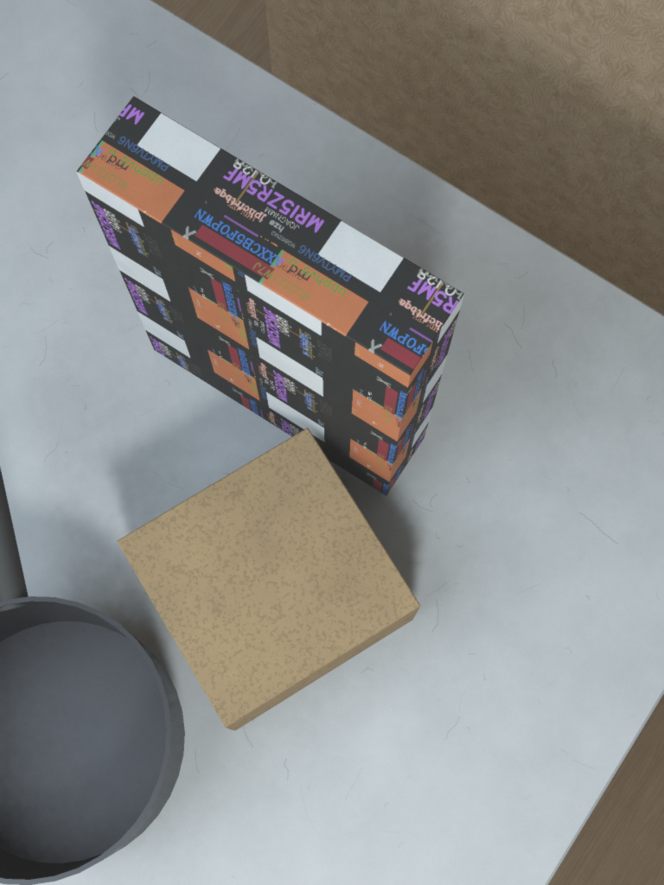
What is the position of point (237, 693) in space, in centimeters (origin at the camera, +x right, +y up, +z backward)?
(-5.8, -15.5, -78.0)

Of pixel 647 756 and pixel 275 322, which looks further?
pixel 647 756

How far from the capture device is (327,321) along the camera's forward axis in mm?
623

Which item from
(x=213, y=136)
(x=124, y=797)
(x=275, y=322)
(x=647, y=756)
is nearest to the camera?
(x=275, y=322)

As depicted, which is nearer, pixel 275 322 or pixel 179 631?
pixel 275 322

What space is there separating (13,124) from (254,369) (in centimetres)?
32.8

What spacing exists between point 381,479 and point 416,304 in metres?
0.25

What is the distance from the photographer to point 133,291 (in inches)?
31.50

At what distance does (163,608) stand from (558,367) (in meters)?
0.34

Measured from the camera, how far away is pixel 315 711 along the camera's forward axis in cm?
85.9

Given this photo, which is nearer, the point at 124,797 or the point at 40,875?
the point at 40,875

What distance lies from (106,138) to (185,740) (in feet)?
1.36

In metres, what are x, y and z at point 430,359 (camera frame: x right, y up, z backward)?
(0.051, 0.043, -0.654)

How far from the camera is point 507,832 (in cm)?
84.0

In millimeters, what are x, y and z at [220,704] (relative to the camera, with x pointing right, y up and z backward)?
(-69, -162, -779)

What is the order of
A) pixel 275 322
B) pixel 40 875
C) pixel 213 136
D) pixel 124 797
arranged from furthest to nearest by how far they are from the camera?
pixel 213 136 → pixel 124 797 → pixel 40 875 → pixel 275 322

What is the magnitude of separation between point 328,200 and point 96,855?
49.4cm

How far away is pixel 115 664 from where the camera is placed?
863 mm

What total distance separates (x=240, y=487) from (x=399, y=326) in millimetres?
228

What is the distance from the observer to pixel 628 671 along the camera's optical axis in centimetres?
86.6

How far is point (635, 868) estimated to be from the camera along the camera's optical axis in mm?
1569

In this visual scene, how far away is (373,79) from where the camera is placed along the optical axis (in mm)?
1533

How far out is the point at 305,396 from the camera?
777mm
